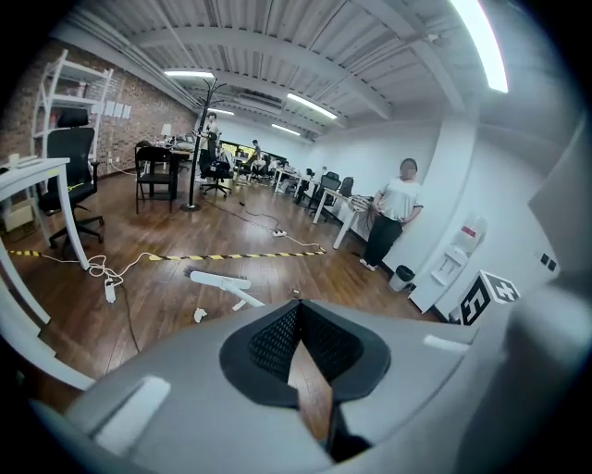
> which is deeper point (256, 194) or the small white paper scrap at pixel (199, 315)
point (256, 194)
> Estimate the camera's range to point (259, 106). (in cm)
367.0
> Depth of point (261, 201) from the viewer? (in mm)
3026
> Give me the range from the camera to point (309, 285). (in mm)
1213
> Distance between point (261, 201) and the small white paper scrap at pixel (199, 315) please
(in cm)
266.8
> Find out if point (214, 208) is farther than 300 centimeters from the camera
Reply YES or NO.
NO.
